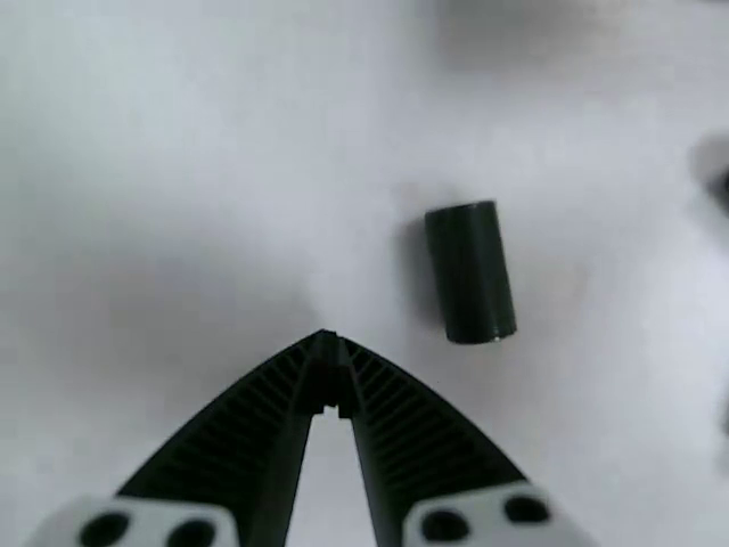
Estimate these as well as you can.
Which is closer: point (138,195), point (541,519)?
1: point (541,519)
2: point (138,195)
=> 1
Estimate the camera's range to the black sleeve @ (469,272).
1: 50 millimeters
2: 80 millimeters
3: 127 millimeters
=> 3
I want to know how far point (140,201) is from the camera.
1: 553 millimeters
2: 134 millimeters
3: 1124 millimeters
4: 272 millimeters
=> 2
How far is point (243,152) from where the picture was taken?
1: 136 millimeters
2: 193 millimeters
=> 1
